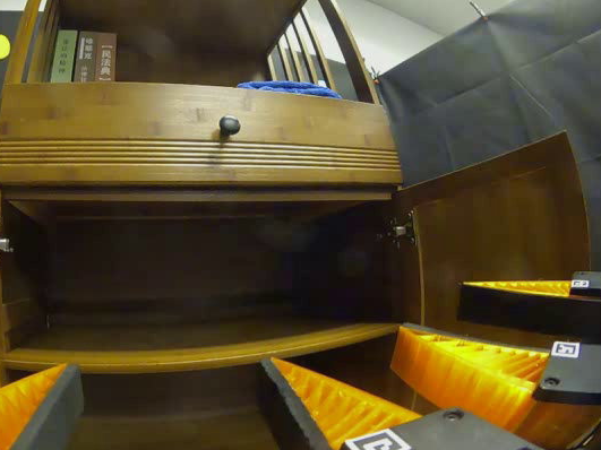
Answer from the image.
Question: Determine whether the spot at pixel (24, 183) is positioned farther from the camera than the spot at pixel (393, 58). (Y/N)
Answer: N

Question: What depth would a depth sensor at the camera report for the spot at pixel (140, 345)?
Answer: 17.7 inches

Question: Which one is more distant from the lens: the spot at pixel (437, 195) or the spot at pixel (283, 293)?
Answer: the spot at pixel (283, 293)

Question: distance from camera to the spot at pixel (221, 426)?
Answer: 26.6 inches

Question: Checking: how far is the spot at pixel (249, 308) from my camera right now?
Answer: 31.1 inches

Question: Tell me how far it is between the spot at pixel (24, 183) and the spot at pixel (249, 308).
Answer: 22.9 inches

